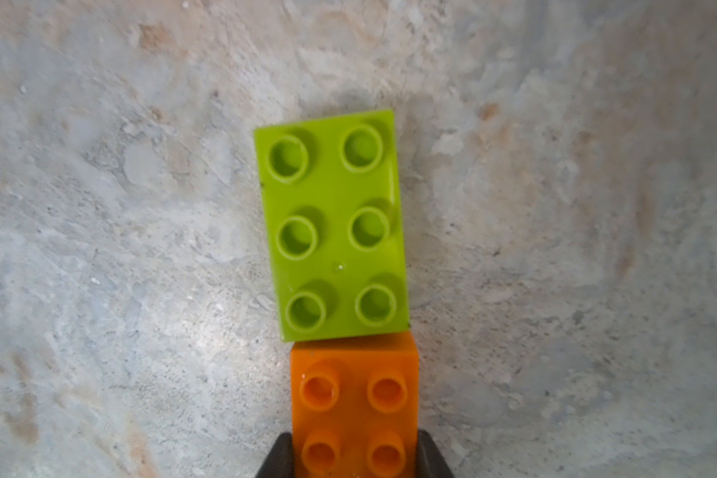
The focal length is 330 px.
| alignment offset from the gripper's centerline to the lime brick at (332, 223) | 0.4 cm to the left, then 6.0 cm up |
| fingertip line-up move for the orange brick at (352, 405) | 0.1 cm to the right, then 2.1 cm up |
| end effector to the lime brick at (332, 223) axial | 0.9 cm |
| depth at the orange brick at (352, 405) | 8.1 cm |
